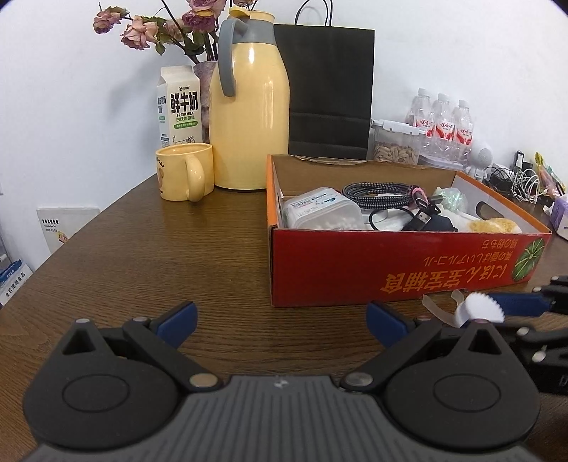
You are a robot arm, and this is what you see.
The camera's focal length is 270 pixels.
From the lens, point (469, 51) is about 45.1cm away.
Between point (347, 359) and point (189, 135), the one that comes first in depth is point (347, 359).
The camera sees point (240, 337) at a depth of 17.8cm.
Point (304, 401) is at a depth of 5.1cm.
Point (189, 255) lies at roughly 26.5cm from the camera.
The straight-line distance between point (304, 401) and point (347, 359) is 12.6cm.
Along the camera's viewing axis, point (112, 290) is 20.9cm out.
